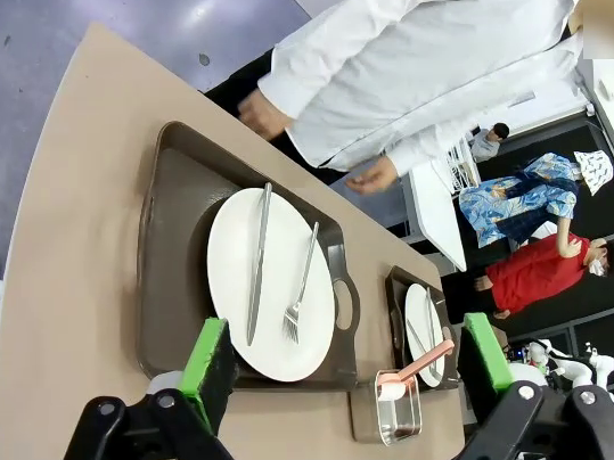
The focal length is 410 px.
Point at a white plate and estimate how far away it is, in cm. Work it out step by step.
Position in the image: (285, 360)
Endpoints: (239, 191), (301, 378)
Span in pixels = √((301 − 239)² + (378 − 191)²) = 197 px
Physical span ≈ 25.1 cm
Distance from the camera = focal length × physical span / span in pixels = 410 × 25.1 / 197 = 52.2 cm
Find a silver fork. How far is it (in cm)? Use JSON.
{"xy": [292, 313], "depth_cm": 54.4}
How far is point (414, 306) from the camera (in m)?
0.952
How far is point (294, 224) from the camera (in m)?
0.601
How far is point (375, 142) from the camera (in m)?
0.823
